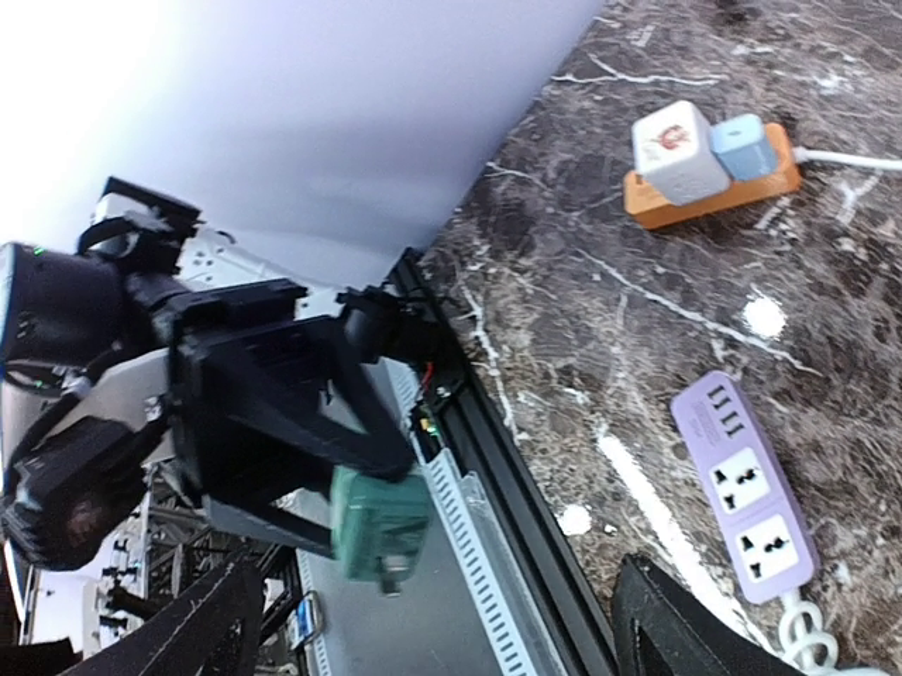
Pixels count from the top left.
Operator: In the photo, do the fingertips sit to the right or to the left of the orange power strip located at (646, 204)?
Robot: left
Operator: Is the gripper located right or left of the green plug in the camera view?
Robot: right
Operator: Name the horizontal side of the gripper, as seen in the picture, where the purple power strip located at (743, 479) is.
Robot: right
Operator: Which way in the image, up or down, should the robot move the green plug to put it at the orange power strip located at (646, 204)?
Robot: up
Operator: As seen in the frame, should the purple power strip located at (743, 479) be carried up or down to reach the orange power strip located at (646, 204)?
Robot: up
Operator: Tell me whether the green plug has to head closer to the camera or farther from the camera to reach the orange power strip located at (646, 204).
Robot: farther
